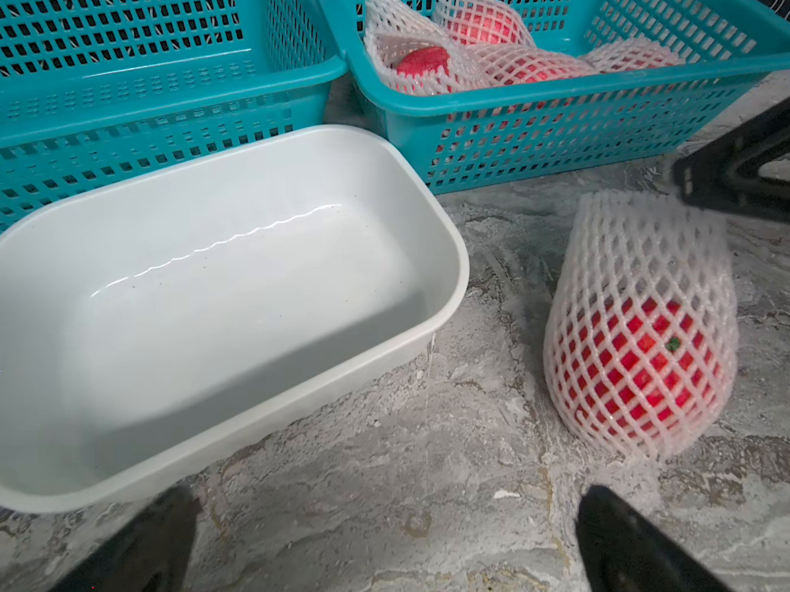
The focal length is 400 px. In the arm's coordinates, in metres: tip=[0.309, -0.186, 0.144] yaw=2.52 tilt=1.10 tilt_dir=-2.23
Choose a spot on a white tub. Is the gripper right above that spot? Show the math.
White tub: pixel (194, 300)
Where the gripper would land: (371, 557)
Gap right in the picture ≈ -0.124 m
Gap up in the picture ≈ 0.137 m
Picture right, in the arm's axes = (cos(yaw), sin(yaw)) = (cos(2.52), sin(2.52)) = (-0.813, 0.582)
Picture up, in the arm's axes = (-sin(yaw), cos(yaw)) = (-0.582, -0.813)
Move = gap right · picture right + gap up · picture up = -0.124 · (-0.813, 0.582) + 0.137 · (-0.582, -0.813) = (0.021, -0.184) m
Goal = tip + move = (0.309, -0.186) + (0.021, -0.184) = (0.330, -0.370) m
Distance to move = √(0.021² + (-0.184)²) = 0.185 m
Lined up (within 0.02 m)? 0.185 ≥ 0.02, so no
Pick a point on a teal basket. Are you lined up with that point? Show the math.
Teal basket: pixel (483, 137)
Where the gripper would land: (371, 557)
Gap right in the picture ≈ 0.069 m
Gap up in the picture ≈ 0.225 m
Picture right, in the arm's axes = (cos(yaw), sin(yaw)) = (cos(2.52), sin(2.52)) = (-0.813, 0.582)
Picture up, in the arm's axes = (-sin(yaw), cos(yaw)) = (-0.582, -0.813)
Move = gap right · picture right + gap up · picture up = 0.069 · (-0.813, 0.582) + 0.225 · (-0.582, -0.813) = (-0.187, -0.143) m
Goal = tip + move = (0.309, -0.186) + (-0.187, -0.143) = (0.122, -0.329) m
Distance to move = √((-0.187)² + (-0.143)²) = 0.235 m
Lined up (within 0.02 m)? 0.235 ≥ 0.02, so no
